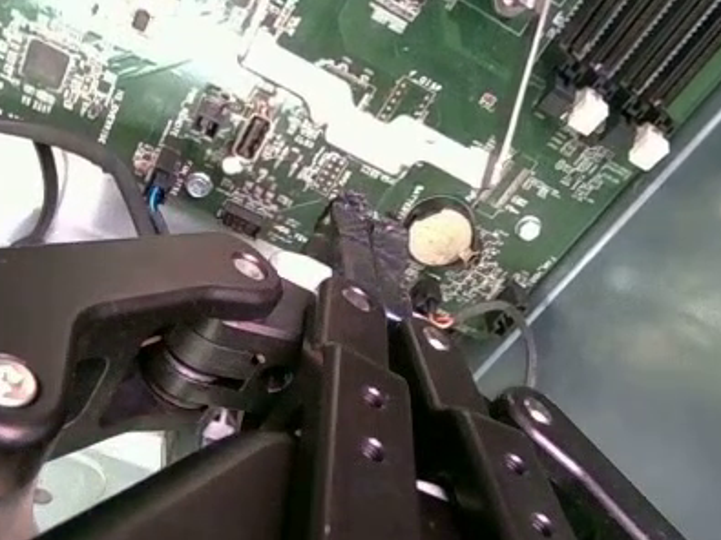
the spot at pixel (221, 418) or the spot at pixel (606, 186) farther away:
spot at pixel (606, 186)
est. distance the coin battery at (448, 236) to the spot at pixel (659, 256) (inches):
2.3
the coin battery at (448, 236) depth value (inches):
8.8
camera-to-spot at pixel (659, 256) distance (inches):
7.9
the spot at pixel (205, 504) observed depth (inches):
2.8
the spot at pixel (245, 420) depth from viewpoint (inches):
4.5
